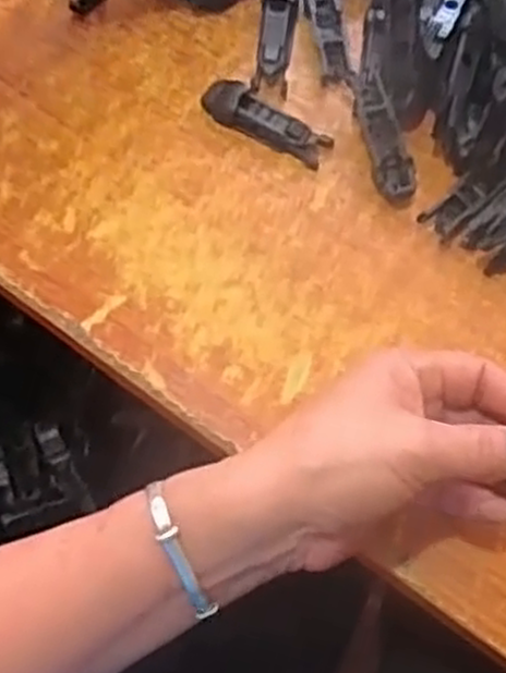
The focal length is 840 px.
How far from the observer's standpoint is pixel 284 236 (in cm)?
45.5

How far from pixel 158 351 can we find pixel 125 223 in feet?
0.241

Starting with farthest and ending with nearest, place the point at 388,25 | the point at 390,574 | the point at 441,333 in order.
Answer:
the point at 388,25, the point at 441,333, the point at 390,574

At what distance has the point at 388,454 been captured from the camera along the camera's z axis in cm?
31.0

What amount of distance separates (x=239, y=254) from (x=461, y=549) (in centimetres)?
19.0

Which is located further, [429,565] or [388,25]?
[388,25]

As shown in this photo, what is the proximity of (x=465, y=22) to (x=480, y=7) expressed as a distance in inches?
0.52

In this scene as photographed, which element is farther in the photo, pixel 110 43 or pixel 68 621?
pixel 110 43

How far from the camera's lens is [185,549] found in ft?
1.012

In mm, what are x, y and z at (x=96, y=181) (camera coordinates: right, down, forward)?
(-81, -80, 471)

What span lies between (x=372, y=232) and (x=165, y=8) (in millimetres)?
181

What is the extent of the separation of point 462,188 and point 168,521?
25.0 centimetres

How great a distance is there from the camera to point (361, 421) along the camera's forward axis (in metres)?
0.321

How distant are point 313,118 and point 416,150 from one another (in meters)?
0.060

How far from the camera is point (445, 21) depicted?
1.497 feet

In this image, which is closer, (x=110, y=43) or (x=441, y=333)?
(x=441, y=333)

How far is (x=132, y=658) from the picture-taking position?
1.061 ft

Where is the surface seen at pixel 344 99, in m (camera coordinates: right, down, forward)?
(0.052, -0.130, 0.488)

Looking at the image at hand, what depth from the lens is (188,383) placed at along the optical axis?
1.395 feet

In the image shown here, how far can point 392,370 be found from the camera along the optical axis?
34.7 cm

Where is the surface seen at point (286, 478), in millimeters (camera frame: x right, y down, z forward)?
(12, 53, 307)

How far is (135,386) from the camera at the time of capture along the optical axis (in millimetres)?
427

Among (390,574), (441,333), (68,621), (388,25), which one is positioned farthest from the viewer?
(388,25)
